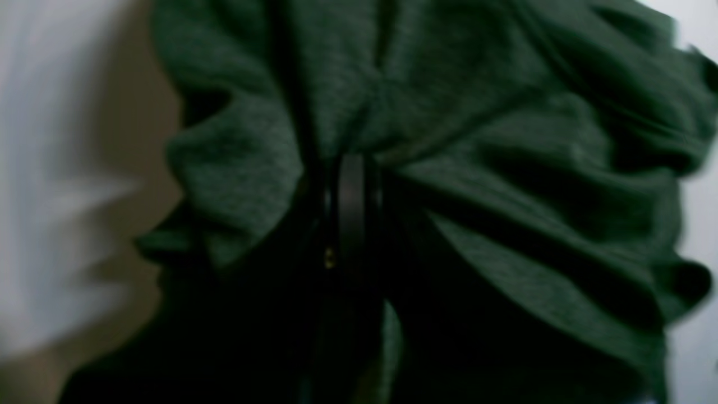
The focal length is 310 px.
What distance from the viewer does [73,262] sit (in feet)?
0.390

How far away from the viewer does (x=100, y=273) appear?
12.2 centimetres

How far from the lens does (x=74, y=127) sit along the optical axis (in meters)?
0.115

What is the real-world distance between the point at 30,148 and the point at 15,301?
0.059 metres

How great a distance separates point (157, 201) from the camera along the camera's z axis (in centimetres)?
12.4

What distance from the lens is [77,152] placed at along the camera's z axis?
0.116 m

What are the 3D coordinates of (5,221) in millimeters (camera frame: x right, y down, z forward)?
(-132, 7, 112)

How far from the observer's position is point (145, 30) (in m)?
0.119

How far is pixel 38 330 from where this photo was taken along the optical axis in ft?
0.388

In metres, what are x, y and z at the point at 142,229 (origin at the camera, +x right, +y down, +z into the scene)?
(-0.088, 0.011, 0.123)

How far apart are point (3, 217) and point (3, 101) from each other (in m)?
0.043

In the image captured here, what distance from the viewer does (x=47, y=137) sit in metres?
0.113

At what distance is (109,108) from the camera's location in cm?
11.8

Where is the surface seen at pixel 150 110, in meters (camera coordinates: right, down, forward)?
(-0.083, -0.037, 0.122)

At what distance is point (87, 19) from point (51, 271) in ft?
0.318

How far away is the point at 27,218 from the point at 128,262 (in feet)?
0.125

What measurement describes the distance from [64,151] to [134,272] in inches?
2.09
